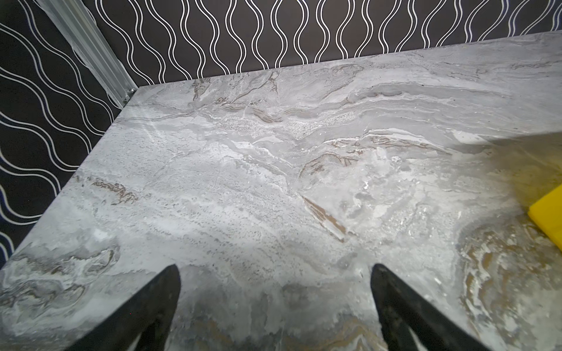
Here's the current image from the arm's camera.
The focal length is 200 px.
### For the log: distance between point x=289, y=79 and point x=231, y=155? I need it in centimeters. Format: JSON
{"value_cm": 17.7}

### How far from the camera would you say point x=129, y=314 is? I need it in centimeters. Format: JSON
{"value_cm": 6.5}

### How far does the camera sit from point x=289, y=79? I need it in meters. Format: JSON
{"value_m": 0.334}

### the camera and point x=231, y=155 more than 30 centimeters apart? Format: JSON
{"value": false}

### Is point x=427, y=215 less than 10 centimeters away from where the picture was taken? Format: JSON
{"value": false}

